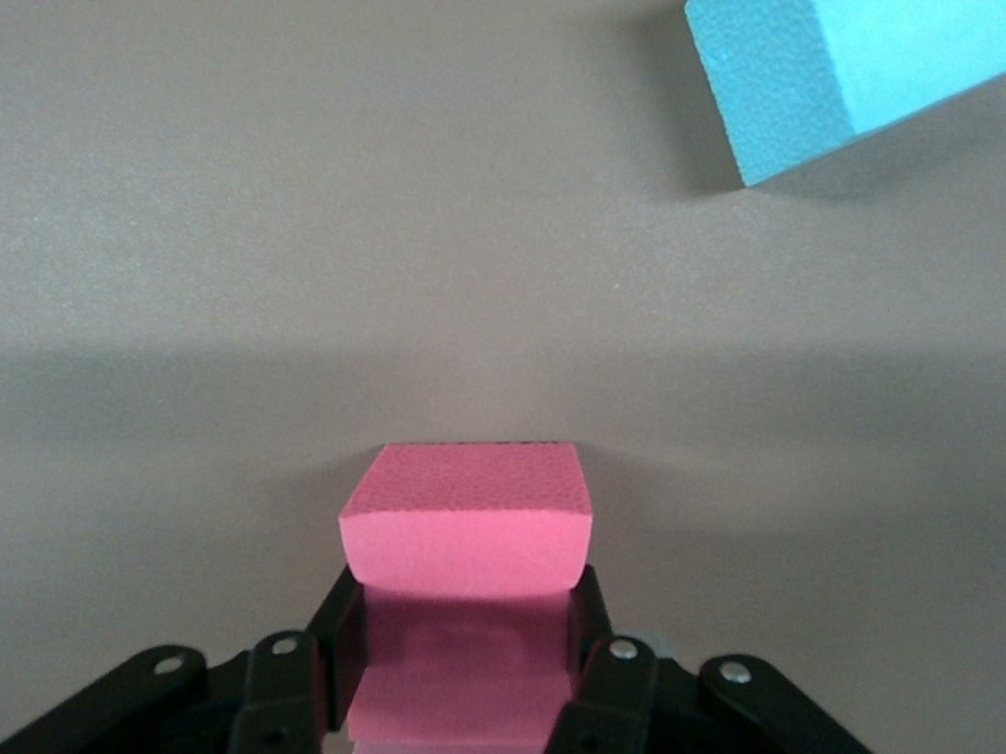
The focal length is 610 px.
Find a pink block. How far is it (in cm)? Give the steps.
Location: (483, 519)
Edge pixels: (340, 520), (590, 520)
Span in the image = 590 - 340 = 250 px
Real span: about 5.8 cm
Depth = focal length * real span / span in the image = 610 * 5.8 / 250 = 14.2 cm
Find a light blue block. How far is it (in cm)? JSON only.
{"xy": [808, 74], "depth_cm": 14.0}
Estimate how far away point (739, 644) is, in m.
0.206
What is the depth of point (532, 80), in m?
0.182
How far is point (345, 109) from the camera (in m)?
0.180
